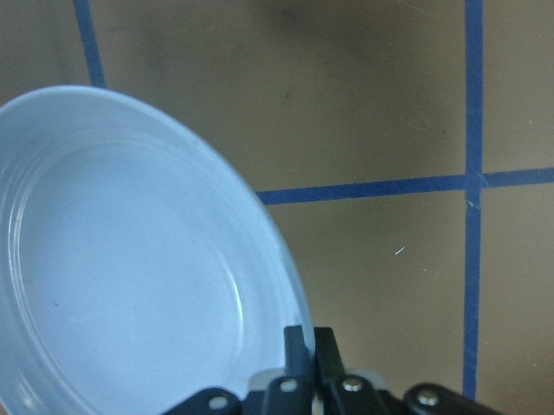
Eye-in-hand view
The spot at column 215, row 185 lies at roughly 17cm from the camera.
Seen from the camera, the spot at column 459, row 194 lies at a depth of 26cm.
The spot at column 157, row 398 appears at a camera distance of 20cm.
